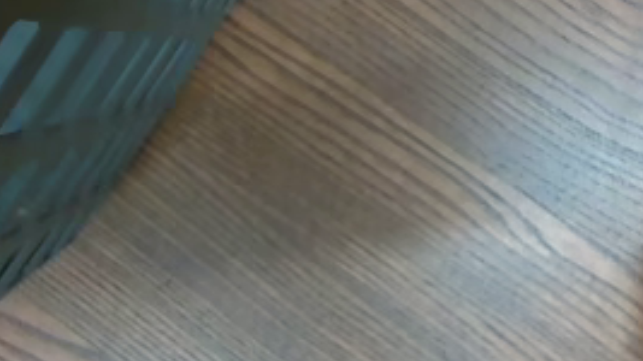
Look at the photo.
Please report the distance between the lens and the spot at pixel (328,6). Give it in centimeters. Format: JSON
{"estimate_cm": 33.8}

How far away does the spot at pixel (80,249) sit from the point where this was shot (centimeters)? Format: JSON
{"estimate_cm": 36.2}

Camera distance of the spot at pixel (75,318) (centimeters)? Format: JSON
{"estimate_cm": 36.7}

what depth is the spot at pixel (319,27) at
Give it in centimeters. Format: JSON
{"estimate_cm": 34.0}

